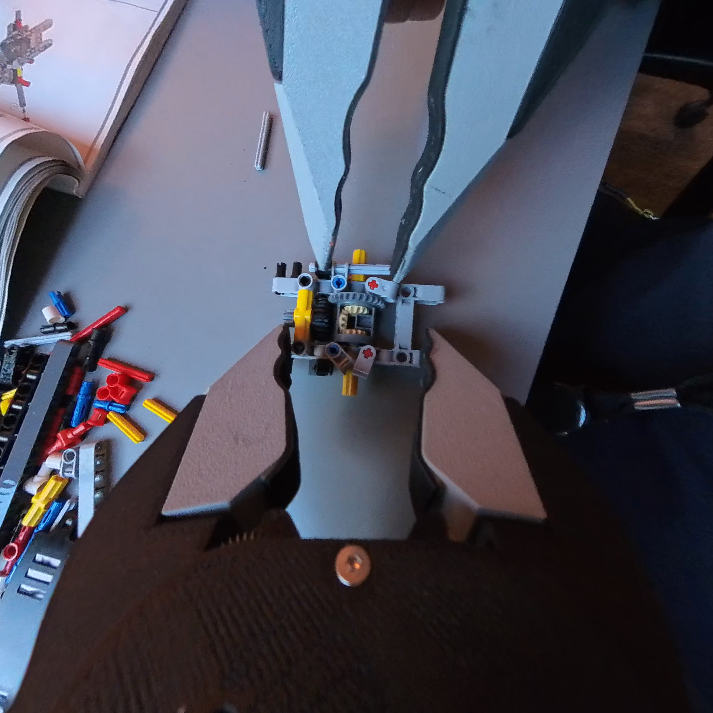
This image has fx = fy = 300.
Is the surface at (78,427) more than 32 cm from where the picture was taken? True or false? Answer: False
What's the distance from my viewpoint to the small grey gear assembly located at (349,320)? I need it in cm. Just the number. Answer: 14.6
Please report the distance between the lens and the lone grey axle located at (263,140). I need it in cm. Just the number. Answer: 18.3
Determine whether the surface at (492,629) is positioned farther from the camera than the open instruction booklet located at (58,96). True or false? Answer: False
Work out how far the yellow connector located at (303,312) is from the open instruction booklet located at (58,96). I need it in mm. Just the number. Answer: 232
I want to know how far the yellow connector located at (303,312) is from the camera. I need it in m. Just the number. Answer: 0.141
